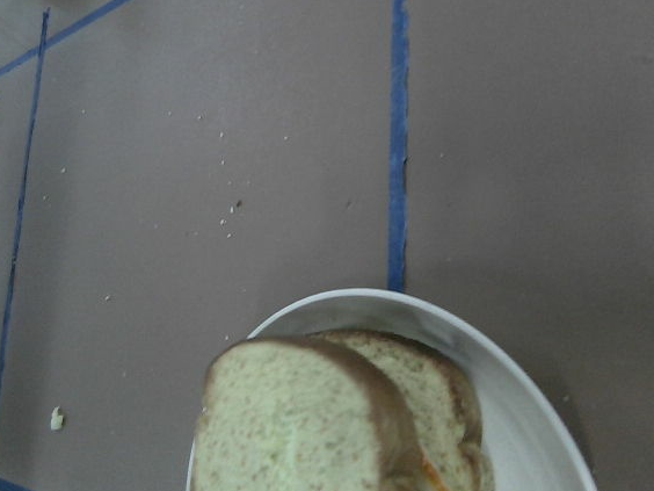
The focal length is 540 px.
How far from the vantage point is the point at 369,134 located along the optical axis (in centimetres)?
27.8

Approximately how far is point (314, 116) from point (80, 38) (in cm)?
27.8

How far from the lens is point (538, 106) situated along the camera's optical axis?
230mm

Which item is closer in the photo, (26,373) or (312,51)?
(312,51)

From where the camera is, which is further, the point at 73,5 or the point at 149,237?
the point at 73,5

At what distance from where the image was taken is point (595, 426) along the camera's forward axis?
0.201 metres

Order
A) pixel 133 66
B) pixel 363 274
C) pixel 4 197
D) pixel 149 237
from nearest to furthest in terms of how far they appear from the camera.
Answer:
pixel 363 274 → pixel 149 237 → pixel 133 66 → pixel 4 197

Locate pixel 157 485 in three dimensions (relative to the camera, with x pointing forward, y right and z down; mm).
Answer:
(330, -103, 146)

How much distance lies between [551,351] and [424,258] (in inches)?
2.67

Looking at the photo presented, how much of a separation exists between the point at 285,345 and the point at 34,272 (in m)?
0.310

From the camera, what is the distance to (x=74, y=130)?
0.442 metres

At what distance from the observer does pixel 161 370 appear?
0.341 meters

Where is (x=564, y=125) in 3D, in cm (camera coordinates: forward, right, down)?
(22.2, 10.0, -5.0)

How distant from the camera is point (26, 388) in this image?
0.428 metres

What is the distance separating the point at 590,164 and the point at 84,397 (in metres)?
0.354

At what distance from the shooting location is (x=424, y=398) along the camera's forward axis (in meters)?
0.218

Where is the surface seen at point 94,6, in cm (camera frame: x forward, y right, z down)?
(45.5, -19.7, -20.2)

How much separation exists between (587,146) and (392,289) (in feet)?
0.346

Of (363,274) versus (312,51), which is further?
(312,51)

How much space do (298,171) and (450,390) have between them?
14.6cm

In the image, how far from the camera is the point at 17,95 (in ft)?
1.672

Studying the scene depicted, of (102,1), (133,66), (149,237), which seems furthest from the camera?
(102,1)

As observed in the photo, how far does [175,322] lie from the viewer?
13.42 inches
